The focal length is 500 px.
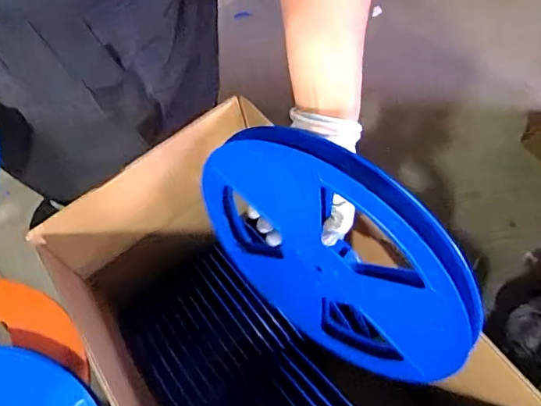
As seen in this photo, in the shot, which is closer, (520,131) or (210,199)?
(210,199)

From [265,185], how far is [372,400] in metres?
0.389

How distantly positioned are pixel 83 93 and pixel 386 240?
38.1 cm

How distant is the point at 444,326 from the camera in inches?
17.28

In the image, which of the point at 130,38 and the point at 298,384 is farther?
the point at 298,384

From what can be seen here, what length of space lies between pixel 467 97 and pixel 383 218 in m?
1.082

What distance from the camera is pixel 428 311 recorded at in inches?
17.40

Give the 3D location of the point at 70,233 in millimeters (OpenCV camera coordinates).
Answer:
(-277, 42, 689)

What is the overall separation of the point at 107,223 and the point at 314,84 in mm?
403

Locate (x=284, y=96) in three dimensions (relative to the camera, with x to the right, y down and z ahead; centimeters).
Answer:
(2.7, -20.5, 95.7)

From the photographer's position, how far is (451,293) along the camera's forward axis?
1.325 feet

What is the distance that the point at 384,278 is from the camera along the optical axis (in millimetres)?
470

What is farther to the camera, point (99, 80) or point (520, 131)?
point (520, 131)

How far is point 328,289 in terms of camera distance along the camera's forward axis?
549 millimetres

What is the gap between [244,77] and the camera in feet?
3.148

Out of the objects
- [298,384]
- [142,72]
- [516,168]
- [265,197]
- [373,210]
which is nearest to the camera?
[373,210]

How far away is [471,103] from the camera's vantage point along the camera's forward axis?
4.392ft

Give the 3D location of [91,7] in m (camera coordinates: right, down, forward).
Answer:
(-0.119, -0.130, 0.331)

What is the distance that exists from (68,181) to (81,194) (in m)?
0.026

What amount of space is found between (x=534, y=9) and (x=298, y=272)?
1460 mm

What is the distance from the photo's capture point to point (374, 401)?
0.698 metres

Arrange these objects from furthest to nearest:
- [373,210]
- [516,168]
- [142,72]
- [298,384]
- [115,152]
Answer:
[516,168]
[298,384]
[115,152]
[142,72]
[373,210]

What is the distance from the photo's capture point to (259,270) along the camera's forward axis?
62.3cm
